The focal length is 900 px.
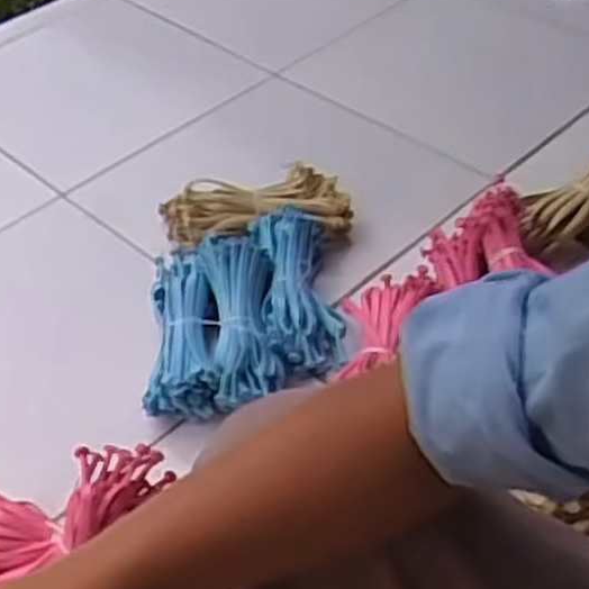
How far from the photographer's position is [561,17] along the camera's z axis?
1451 millimetres

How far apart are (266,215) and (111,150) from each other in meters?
0.70

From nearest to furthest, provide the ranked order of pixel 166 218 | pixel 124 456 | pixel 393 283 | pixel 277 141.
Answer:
pixel 124 456 < pixel 393 283 < pixel 166 218 < pixel 277 141

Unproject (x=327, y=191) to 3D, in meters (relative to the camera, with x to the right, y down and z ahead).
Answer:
(0.038, -0.118, 1.031)

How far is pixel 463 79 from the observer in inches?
55.68

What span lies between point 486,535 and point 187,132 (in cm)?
94.5

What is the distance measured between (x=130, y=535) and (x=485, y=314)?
0.16 meters

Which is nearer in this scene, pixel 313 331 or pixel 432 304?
pixel 432 304

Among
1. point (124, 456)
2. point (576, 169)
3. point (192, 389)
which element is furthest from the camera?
point (576, 169)

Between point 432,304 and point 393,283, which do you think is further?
point 393,283

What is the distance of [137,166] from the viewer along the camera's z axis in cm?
124.1

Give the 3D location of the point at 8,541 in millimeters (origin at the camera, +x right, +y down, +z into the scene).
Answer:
(-240, 207, 736)

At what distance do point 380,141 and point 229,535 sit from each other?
1106 millimetres

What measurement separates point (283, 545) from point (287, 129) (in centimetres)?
103.5

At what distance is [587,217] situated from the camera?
98.5 cm

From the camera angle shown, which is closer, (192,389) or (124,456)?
(124,456)

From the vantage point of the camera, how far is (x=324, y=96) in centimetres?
129.9

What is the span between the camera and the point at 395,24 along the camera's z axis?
1325mm

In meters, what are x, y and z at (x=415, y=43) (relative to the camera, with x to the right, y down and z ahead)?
(0.179, -0.373, 1.351)

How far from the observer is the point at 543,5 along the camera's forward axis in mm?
1430

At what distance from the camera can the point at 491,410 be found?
33.0 cm

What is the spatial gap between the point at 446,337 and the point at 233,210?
69.6 centimetres

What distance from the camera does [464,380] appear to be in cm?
33.7
